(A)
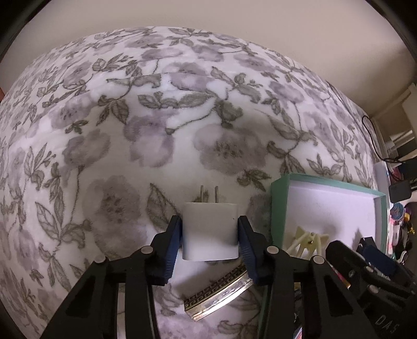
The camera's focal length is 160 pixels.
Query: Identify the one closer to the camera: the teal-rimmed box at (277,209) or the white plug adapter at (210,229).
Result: The white plug adapter.
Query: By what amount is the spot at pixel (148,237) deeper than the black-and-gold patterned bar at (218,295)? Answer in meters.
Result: 0.022 m.
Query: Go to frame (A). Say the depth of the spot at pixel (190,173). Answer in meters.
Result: 0.145 m.
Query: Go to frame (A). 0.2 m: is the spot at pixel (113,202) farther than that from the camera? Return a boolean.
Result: False
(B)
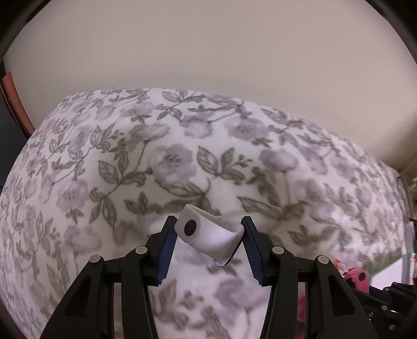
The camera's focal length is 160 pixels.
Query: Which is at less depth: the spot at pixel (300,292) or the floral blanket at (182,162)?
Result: The spot at pixel (300,292).
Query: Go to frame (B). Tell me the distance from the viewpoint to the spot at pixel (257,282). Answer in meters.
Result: 0.143 m.
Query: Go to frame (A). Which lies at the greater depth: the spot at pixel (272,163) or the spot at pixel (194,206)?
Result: The spot at pixel (272,163).
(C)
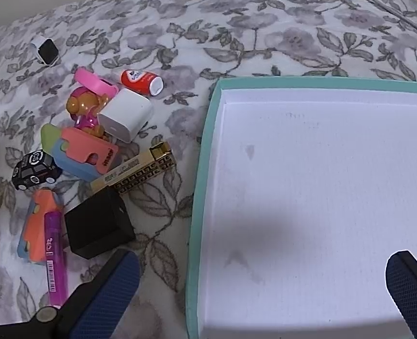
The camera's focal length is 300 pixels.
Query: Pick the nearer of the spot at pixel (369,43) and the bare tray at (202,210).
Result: The bare tray at (202,210).
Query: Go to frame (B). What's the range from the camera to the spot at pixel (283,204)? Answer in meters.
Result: 0.189 m.
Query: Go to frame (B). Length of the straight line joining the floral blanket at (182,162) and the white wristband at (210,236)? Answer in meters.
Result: 0.142 m.
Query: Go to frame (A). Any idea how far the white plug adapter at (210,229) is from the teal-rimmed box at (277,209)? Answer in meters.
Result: 0.065 m.
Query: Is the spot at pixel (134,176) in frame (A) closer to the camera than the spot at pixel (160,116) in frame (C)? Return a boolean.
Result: True
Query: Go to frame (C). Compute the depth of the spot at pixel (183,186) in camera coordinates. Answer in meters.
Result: 0.258 m.
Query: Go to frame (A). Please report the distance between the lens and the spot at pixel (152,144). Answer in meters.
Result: 0.146 m.
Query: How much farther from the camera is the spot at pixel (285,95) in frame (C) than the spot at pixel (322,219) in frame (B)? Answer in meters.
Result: 0.104 m.
